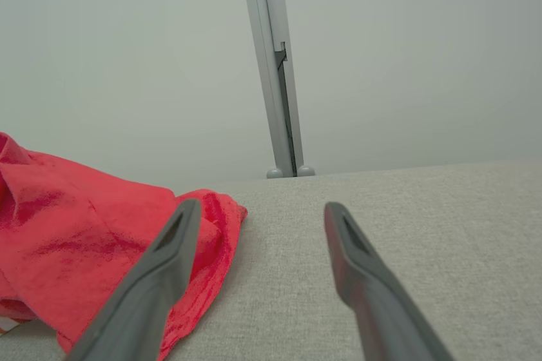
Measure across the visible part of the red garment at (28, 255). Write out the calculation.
Real size ≈ 14.0 cm
Edge pixels: (8, 329), (56, 157)
Size in the image = √((56 − 8)² + (329 − 157)²) = 179 px
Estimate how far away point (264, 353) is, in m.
0.192
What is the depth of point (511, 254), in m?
0.228
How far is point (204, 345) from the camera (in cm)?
20.3
